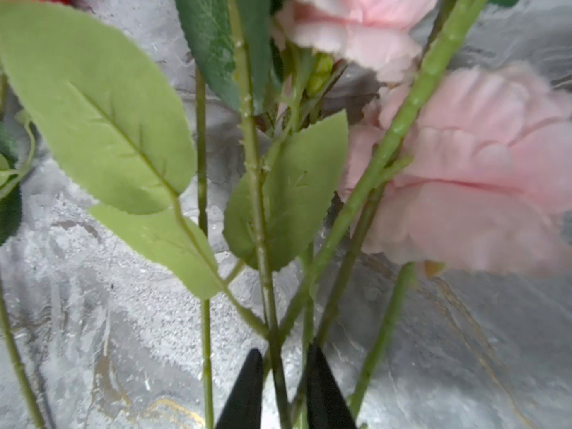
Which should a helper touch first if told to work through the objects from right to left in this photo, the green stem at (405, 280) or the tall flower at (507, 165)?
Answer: the tall flower
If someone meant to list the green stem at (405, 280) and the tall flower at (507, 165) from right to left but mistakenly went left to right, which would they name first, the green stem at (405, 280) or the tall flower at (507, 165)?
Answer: the green stem
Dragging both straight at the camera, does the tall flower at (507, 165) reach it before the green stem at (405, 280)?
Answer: yes
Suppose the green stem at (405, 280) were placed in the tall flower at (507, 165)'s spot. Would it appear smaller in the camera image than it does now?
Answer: no
